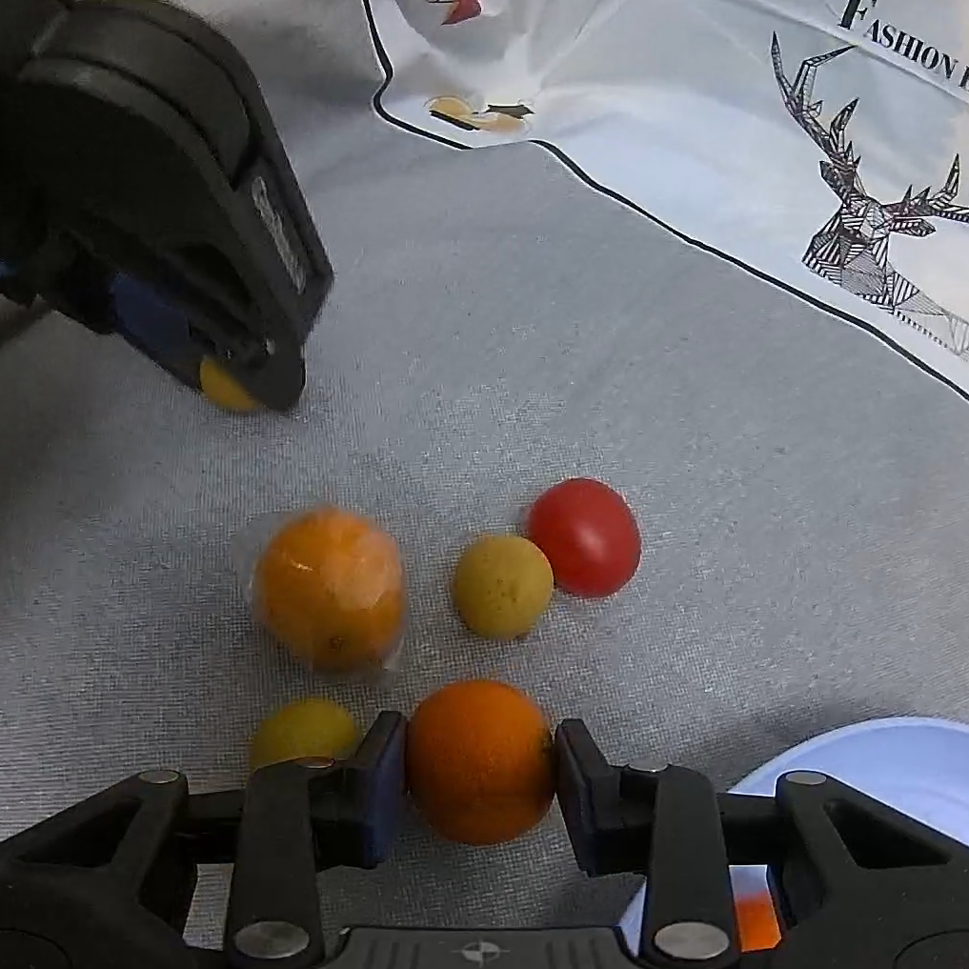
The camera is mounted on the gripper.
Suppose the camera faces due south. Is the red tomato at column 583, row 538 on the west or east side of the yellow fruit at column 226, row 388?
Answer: west
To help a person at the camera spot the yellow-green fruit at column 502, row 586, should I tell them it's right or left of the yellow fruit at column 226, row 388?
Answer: right
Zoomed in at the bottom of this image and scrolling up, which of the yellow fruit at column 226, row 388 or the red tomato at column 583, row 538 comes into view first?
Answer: the red tomato
